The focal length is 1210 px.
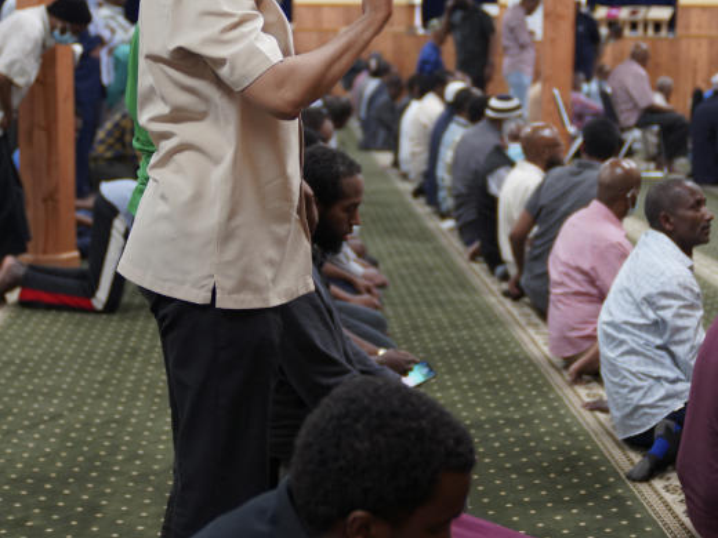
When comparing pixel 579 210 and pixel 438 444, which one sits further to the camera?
pixel 579 210

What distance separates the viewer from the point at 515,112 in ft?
21.9

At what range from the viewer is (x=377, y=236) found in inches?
293

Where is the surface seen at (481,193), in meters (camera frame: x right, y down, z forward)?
(0.64, -0.40, 6.32)

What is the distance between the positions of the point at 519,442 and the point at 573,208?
1.50m

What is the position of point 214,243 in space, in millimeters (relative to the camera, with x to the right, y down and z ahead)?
(-208, -37, 1763)

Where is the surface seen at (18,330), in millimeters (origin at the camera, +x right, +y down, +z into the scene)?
(-1416, 254, 5147)

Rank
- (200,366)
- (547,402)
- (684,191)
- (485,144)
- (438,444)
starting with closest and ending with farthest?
1. (438,444)
2. (200,366)
3. (684,191)
4. (547,402)
5. (485,144)

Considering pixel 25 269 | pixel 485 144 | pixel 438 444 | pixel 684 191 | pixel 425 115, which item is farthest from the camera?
pixel 425 115

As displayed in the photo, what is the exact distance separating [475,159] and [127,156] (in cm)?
185

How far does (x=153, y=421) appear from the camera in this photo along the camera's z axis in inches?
156

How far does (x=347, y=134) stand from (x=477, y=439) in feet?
33.7

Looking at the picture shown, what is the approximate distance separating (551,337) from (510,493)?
136 cm

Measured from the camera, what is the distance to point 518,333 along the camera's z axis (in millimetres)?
5156

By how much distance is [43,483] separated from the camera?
342 centimetres

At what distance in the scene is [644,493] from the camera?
3.34m

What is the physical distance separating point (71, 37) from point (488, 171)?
7.10 feet

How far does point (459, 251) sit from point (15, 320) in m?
2.66

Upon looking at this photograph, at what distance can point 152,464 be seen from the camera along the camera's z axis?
357 cm

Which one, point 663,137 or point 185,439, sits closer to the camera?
point 185,439

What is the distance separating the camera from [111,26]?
821cm

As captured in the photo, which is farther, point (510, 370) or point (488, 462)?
point (510, 370)

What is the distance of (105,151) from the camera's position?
6.27 metres
